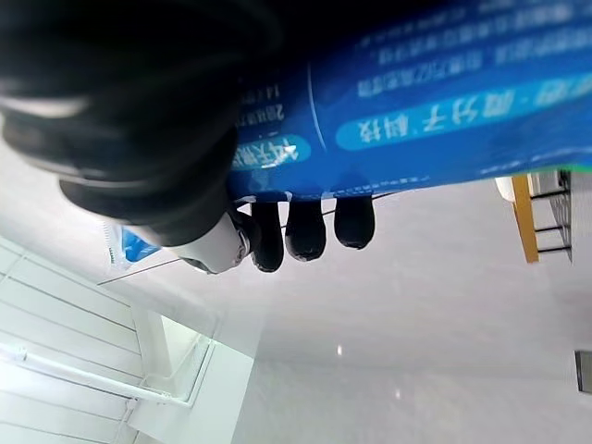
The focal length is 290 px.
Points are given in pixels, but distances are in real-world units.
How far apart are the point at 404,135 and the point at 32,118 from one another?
0.272 feet

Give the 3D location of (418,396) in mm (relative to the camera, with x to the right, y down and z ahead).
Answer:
(574, 678, 1239)

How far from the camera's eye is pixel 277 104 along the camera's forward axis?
84mm

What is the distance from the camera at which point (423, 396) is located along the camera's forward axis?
1.228 m

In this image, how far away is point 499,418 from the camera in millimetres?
1067

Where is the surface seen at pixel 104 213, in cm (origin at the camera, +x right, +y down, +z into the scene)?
(-4.2, -0.5, 6.8)

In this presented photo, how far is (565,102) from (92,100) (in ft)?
0.326

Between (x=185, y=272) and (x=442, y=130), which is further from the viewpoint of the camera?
(x=185, y=272)

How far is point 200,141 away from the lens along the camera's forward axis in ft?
0.214

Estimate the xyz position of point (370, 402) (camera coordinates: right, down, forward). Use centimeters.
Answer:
(39.7, 75.4, 132.6)

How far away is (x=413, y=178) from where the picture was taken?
9.1 centimetres

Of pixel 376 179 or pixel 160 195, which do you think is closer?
pixel 160 195

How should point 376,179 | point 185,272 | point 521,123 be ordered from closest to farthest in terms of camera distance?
1. point 521,123
2. point 376,179
3. point 185,272

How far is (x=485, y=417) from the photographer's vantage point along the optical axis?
1.089 metres

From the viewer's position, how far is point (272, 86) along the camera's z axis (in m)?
0.083

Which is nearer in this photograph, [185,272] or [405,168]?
[405,168]

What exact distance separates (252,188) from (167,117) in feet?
0.170

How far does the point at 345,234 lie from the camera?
0.402 ft

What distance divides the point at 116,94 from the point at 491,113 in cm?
8.3

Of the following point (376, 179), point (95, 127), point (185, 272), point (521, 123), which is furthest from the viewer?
point (185, 272)

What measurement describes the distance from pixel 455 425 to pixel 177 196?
146.0 cm

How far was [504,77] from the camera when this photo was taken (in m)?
0.067
